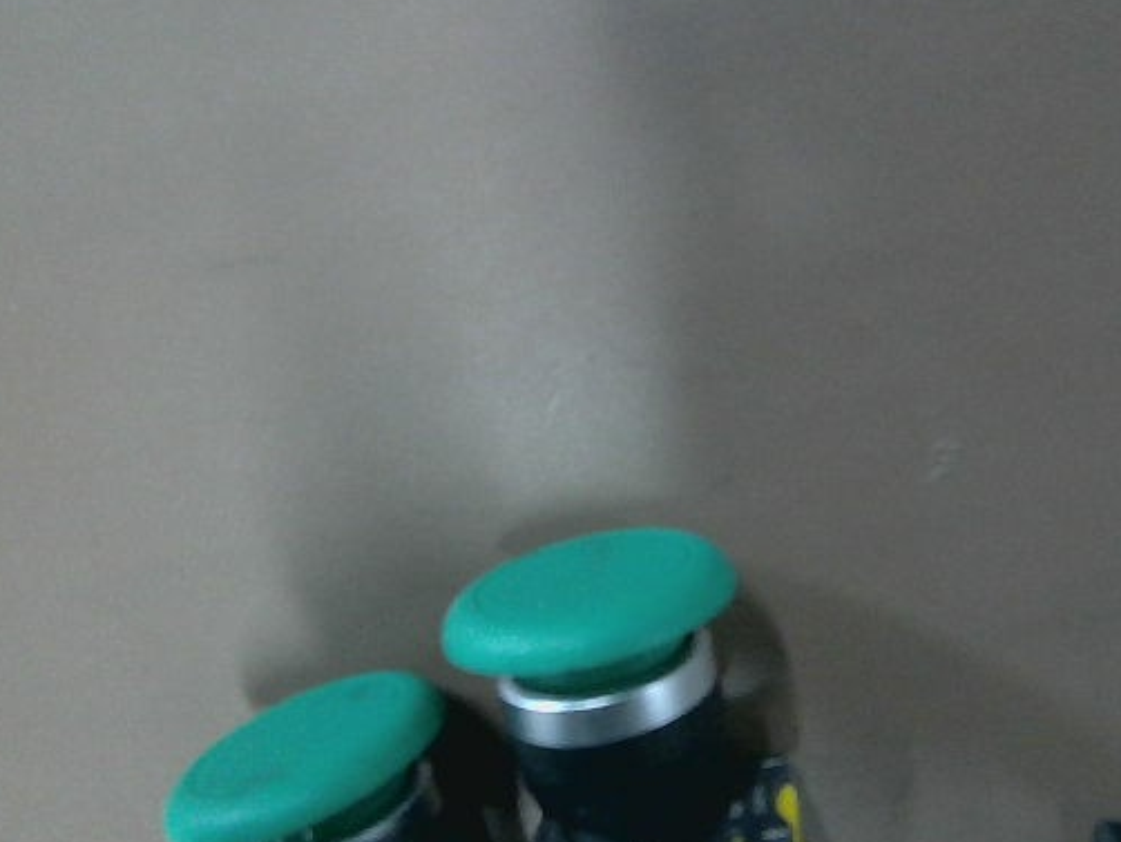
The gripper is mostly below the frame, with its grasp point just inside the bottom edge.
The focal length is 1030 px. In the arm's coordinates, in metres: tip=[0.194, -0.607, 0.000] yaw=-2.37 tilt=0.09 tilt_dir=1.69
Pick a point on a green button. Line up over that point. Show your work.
Green button: pixel (333, 744)
Where the gripper would land: (784, 839)
Error right in the image ≈ -0.059 m
Error up in the image ≈ 0.027 m
Image right, in the arm's axes = (cos(yaw), sin(yaw)) = (cos(-2.37), sin(-2.37)) = (-0.717, -0.697)
Image up, in the arm's axes = (-sin(yaw), cos(yaw)) = (0.697, -0.717)
Move = error right × image right + error up × image up = -0.059 × (-0.717, -0.697) + 0.027 × (0.697, -0.717) = (0.061, 0.022) m
Goal = tip + move = (0.194, -0.607) + (0.061, 0.022) = (0.255, -0.585) m
Length of the move = √(0.061² + 0.022²) = 0.065 m
Lined up already (within 0.02 m)? 0.065 ≥ 0.02, so no
